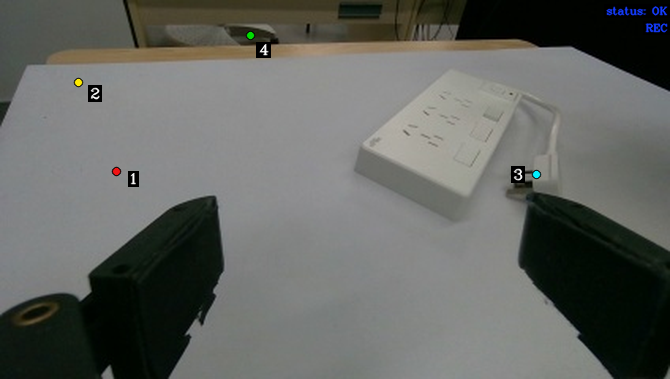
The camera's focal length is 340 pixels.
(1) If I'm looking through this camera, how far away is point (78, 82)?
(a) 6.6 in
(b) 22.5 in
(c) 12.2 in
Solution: c
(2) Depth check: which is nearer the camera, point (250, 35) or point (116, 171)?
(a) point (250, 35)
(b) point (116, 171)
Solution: b
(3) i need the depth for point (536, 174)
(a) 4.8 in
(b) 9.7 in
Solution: b
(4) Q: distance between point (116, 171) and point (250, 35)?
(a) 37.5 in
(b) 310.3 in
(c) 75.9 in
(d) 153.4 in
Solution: c
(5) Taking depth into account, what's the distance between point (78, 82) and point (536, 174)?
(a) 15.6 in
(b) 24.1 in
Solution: a
